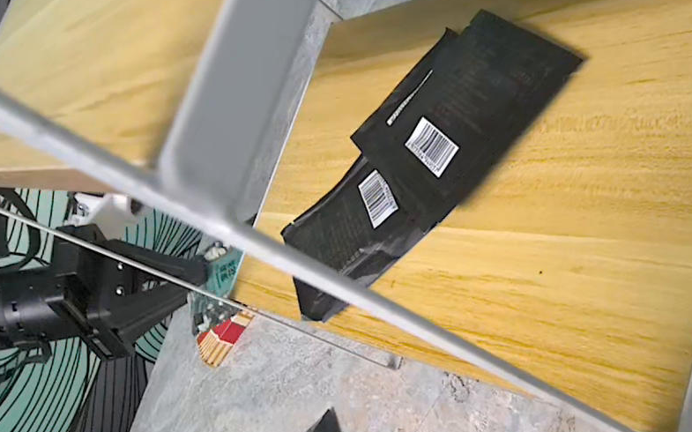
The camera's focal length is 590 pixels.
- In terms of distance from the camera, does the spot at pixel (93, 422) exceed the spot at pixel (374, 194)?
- yes
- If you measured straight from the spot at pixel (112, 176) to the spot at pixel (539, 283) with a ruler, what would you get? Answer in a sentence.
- The direct distance between the spot at pixel (112, 176) and the spot at pixel (539, 283) works out to 185mm.
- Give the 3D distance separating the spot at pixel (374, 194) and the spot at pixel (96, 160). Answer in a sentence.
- The vector from the spot at pixel (374, 194) to the spot at pixel (96, 160) has a length of 242mm.
